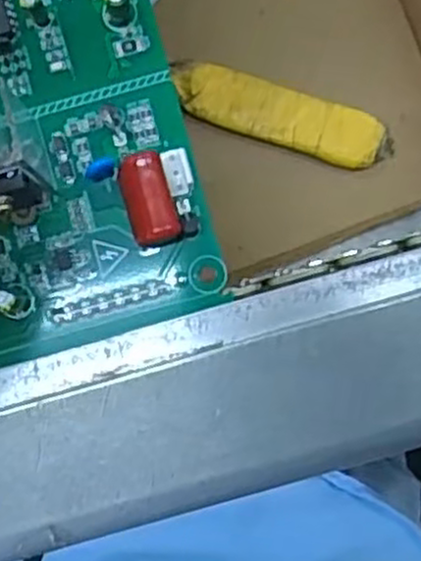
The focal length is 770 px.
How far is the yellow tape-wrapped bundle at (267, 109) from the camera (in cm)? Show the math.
Opposite edges: (172, 79), (391, 150)
Physical span: about 9.0 cm
Span in the image = sqrt((391 - 172)^2 + (150 - 79)^2) = 230 px
Distance from the camera = focal length * physical span / span in the image = 770 * 9.0 / 230 = 30.1 cm
